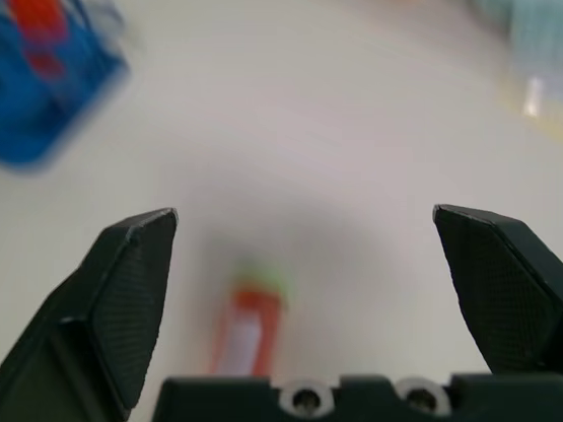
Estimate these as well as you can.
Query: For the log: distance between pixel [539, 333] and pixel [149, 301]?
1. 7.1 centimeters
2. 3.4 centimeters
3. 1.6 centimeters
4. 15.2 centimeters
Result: 1
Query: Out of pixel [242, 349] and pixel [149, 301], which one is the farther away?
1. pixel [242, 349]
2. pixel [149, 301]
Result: 1
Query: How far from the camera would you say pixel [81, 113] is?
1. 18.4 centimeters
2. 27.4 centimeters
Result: 2
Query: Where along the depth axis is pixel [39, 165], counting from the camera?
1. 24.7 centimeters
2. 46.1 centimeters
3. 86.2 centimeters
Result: 1
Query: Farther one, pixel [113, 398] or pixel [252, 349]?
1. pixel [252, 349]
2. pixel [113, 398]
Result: 1
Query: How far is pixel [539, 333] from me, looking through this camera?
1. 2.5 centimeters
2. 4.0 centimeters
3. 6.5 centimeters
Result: 3
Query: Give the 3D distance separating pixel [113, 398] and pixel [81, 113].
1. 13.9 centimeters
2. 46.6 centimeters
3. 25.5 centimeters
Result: 3
